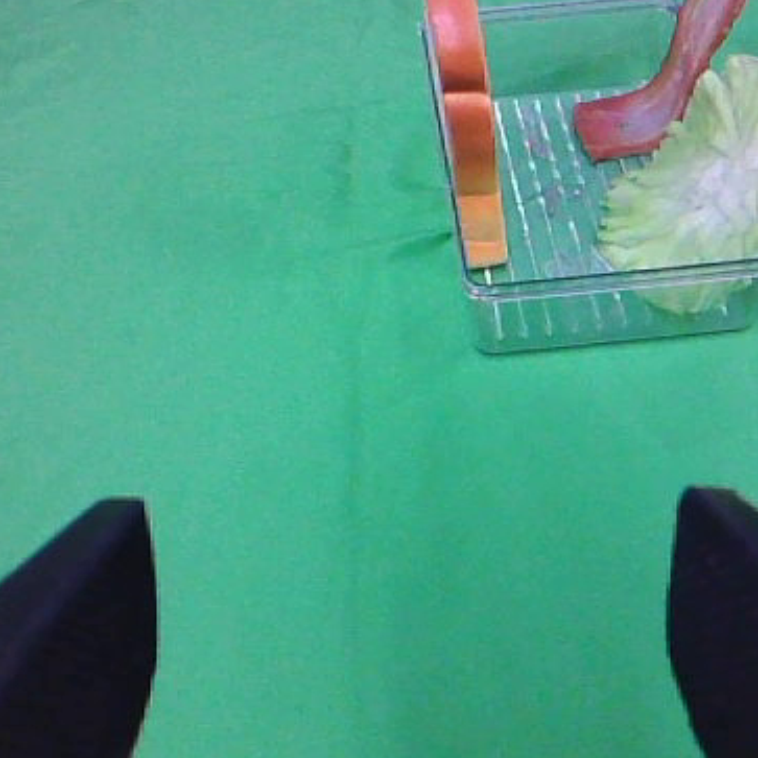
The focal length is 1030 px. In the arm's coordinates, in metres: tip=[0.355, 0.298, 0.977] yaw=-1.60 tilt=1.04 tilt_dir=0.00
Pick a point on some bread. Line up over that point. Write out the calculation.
Bread: pixel (458, 80)
Spot straight below the gripper: below the picture
Error right in the picture: about 0.016 m
Error up in the picture: about 0.264 m
Picture right, in the arm's axes = (cos(yaw), sin(yaw)) = (cos(-1.60), sin(-1.60)) = (-0.029, -1.000)
Picture up, in the arm's axes = (-sin(yaw), cos(yaw)) = (1.000, -0.029)
Move = error right * picture right + error up * picture up = 0.016 * (-0.029, -1.000) + 0.264 * (1.000, -0.029) = (0.264, -0.024) m
Goal = tip + move = (0.355, 0.298) + (0.264, -0.024) = (0.619, 0.274) m
Length of the move = sqrt(0.264^2 + (-0.024)^2) = 0.265 m
Lined up before the move (within 0.02 m)? 0.265 >= 0.02, so no
